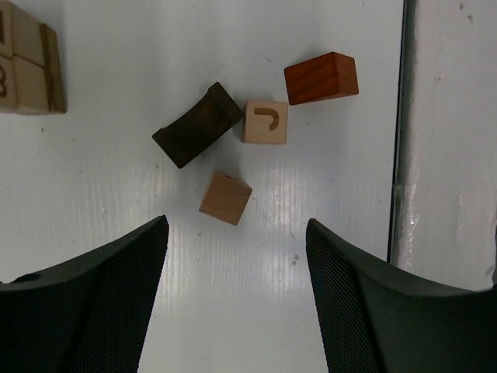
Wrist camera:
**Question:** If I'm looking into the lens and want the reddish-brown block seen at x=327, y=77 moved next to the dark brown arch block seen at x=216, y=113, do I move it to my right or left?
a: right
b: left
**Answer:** a

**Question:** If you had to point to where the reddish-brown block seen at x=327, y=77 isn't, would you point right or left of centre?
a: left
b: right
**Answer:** a

